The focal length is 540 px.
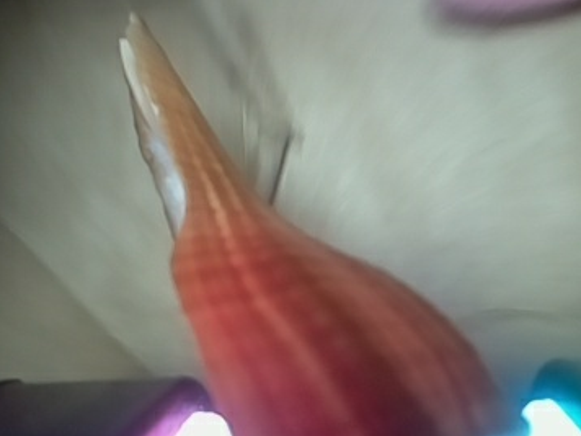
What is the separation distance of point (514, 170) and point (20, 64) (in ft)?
0.303

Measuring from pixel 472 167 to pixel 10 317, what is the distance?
88 millimetres

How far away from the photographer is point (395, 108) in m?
0.095

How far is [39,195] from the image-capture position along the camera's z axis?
103 mm

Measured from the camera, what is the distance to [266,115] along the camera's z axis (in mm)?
97

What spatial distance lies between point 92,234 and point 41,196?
0.012 meters

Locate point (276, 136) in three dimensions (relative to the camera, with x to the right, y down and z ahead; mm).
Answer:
(-3, -14, 97)

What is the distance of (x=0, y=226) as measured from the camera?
103mm

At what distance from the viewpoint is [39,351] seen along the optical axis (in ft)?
0.333

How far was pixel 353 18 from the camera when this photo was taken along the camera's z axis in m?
0.096

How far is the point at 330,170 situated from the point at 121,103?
4.0 centimetres

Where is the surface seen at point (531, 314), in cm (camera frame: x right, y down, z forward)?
(4.1, 1.7, 8.8)

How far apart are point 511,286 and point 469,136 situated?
2.7 centimetres

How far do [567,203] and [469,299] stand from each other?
0.079 ft

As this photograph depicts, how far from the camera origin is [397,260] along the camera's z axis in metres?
0.093

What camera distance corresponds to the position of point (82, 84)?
0.102 m

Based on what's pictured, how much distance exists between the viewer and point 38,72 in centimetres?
10.3

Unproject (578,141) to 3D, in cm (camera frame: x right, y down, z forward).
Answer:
(5.0, -1.4, 8.9)
